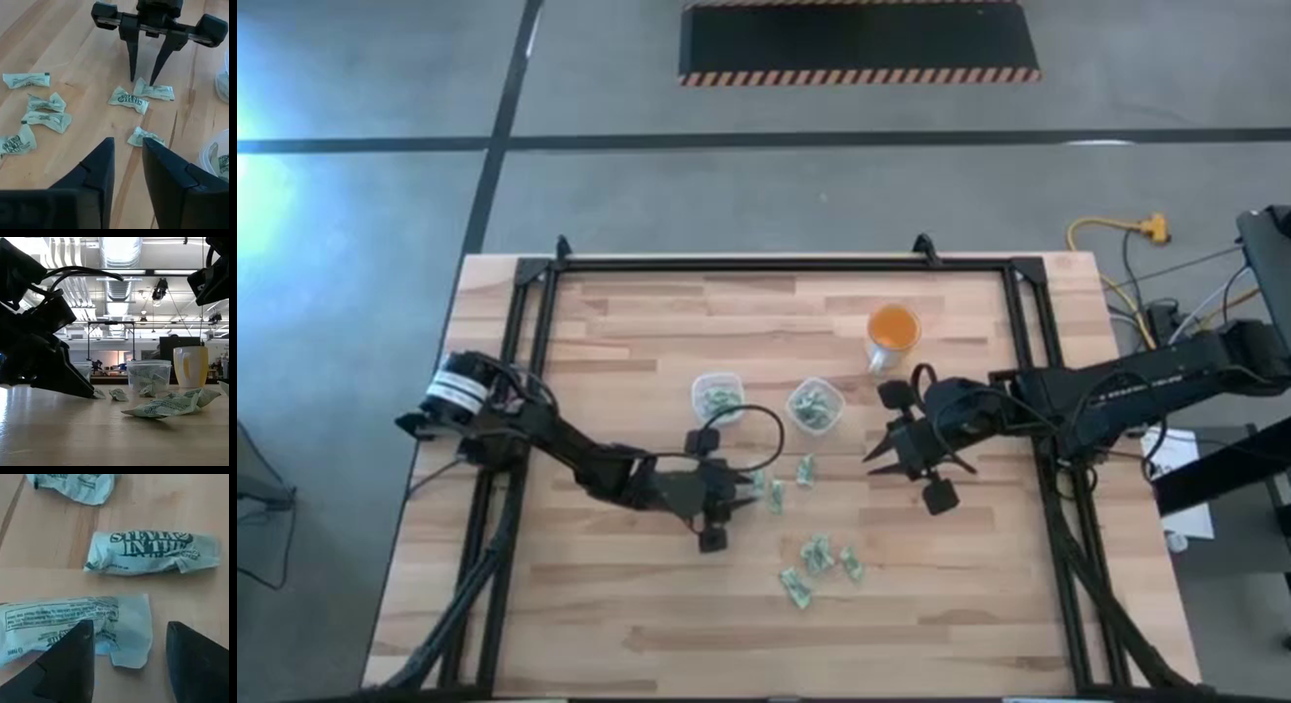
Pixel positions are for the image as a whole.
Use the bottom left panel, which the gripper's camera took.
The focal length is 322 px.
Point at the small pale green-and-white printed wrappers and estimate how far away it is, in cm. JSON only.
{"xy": [151, 552], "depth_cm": 12.2}
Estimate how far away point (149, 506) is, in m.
0.152
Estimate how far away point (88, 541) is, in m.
0.143
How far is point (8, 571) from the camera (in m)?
0.138
